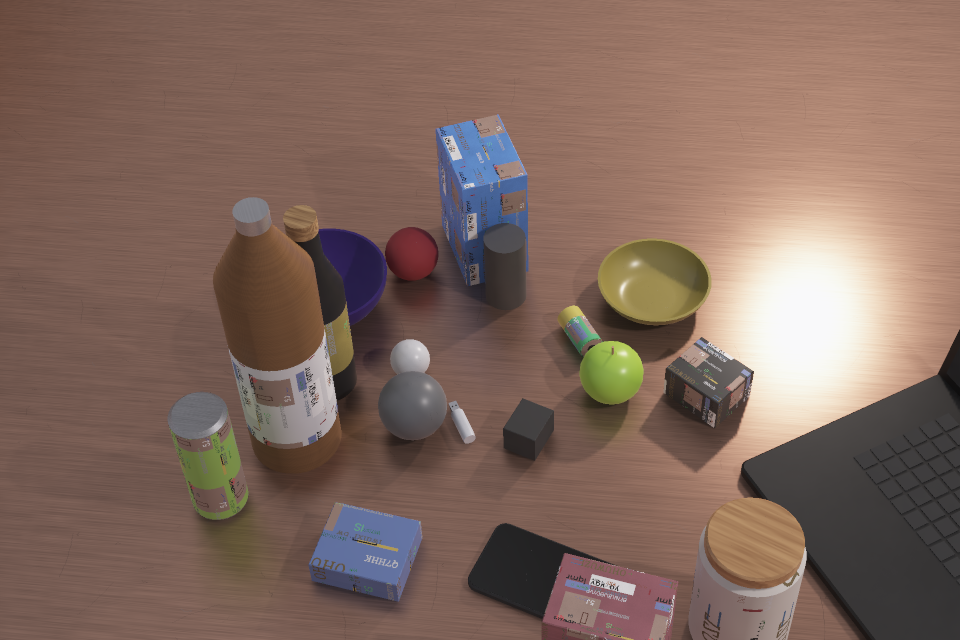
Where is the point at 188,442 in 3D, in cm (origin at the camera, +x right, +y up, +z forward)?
(-25.5, -10.7, 131.7)

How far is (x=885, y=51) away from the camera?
6.017 ft

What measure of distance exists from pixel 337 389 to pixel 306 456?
3.52 inches

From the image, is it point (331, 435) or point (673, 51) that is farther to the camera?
point (673, 51)

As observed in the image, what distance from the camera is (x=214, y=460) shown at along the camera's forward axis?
1.341 meters

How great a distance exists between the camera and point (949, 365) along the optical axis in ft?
4.819

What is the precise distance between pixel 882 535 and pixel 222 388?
655 millimetres

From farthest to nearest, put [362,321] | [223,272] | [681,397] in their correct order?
1. [362,321]
2. [681,397]
3. [223,272]

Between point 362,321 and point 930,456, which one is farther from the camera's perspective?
point 362,321

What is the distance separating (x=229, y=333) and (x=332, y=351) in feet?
0.508

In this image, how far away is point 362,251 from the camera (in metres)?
1.593

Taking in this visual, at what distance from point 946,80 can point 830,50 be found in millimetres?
142

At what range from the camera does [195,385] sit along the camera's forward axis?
1.520 metres

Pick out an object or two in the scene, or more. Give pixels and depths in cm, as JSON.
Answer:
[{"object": "block", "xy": [528, 429], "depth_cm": 143.0}, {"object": "bowl", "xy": [654, 281], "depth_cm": 158.9}]

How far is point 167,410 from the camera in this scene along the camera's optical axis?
59.06 inches

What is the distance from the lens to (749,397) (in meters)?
1.488

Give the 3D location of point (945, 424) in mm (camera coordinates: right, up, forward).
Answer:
(446, -100, 1443)

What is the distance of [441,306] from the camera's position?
1.581 m
